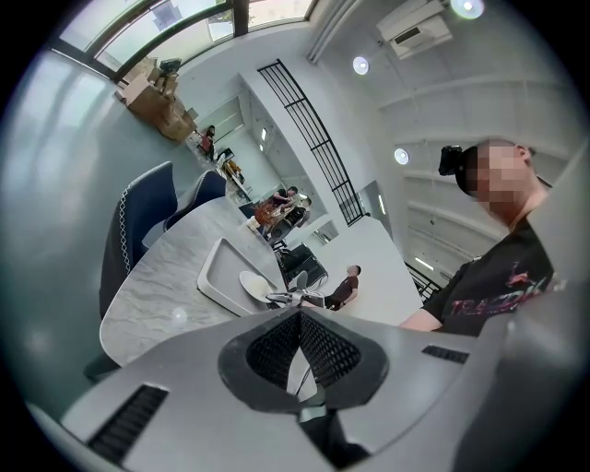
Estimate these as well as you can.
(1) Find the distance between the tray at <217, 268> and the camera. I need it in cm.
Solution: 37.2 cm
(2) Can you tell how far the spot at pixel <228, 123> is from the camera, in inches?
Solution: 174.6 in
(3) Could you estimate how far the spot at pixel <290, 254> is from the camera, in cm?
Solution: 369.2 cm
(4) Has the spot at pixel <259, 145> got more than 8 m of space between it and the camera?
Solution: nope
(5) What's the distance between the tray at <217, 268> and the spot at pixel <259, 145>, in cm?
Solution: 649.1 cm
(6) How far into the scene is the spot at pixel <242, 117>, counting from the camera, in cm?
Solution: 447.2 cm
